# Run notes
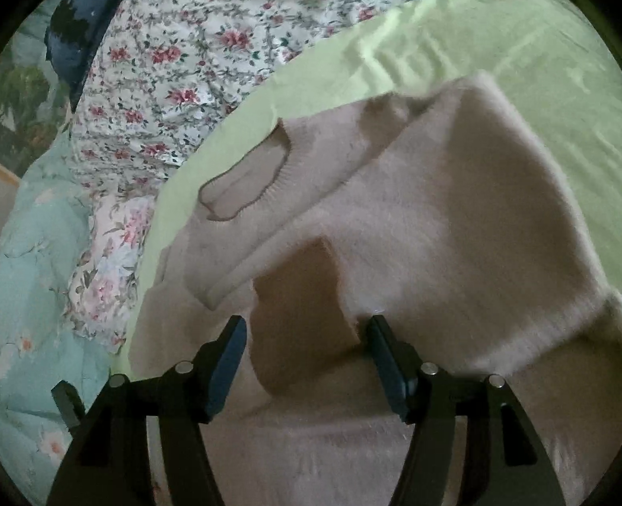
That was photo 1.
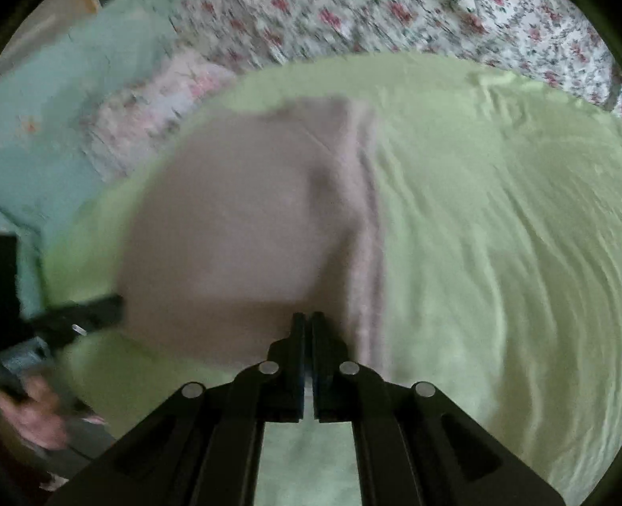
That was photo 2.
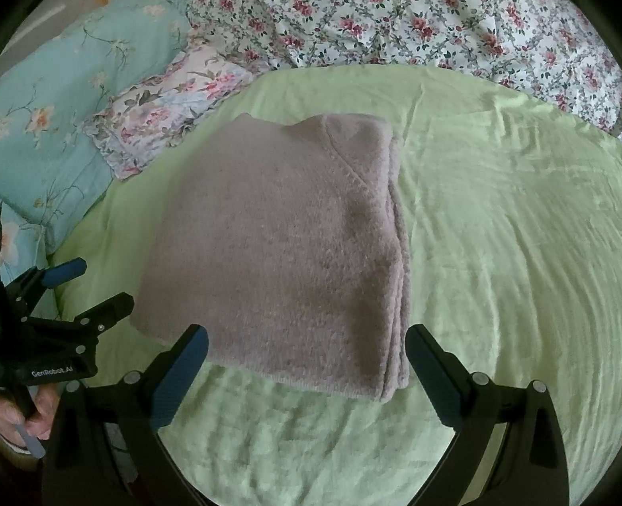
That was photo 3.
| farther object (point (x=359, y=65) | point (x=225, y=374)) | point (x=359, y=65) |
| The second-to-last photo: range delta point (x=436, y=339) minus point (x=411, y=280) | -1.0 inches |
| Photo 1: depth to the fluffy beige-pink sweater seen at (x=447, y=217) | 4.6 inches |
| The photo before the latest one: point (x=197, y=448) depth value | 1.7 inches |
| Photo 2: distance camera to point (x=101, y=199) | 15.7 inches |
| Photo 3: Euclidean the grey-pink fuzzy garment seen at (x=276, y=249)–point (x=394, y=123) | 10.4 inches |
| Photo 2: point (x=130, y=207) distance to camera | 12.7 inches |
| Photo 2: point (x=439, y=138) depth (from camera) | 8.8 inches |
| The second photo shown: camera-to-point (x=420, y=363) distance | 4.8 inches |
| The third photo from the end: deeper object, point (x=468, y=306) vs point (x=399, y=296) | point (x=399, y=296) |
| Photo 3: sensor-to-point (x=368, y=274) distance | 6.0 inches |
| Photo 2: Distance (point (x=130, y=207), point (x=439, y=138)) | 18.1 inches |
